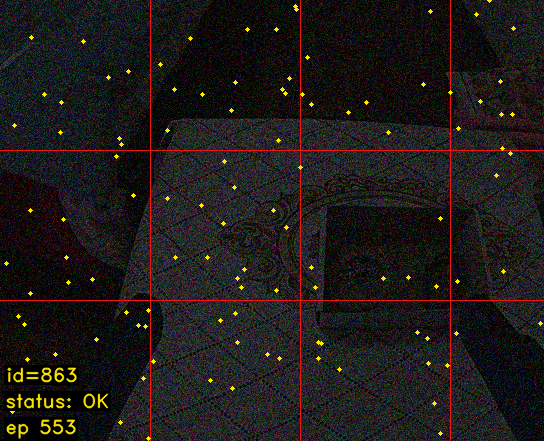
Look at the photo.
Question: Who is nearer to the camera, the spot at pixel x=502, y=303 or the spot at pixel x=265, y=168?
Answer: the spot at pixel x=502, y=303

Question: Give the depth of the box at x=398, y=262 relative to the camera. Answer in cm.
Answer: about 41.5cm

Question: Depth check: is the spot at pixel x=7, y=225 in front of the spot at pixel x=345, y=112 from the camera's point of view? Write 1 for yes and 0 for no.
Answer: 1

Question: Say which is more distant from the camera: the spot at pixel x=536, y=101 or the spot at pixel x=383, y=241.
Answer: the spot at pixel x=536, y=101

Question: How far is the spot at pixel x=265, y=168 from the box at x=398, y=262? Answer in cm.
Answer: about 22.6cm

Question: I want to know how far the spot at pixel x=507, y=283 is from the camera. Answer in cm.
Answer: about 38.6cm

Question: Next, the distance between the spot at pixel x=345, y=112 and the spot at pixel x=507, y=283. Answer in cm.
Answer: about 92.5cm

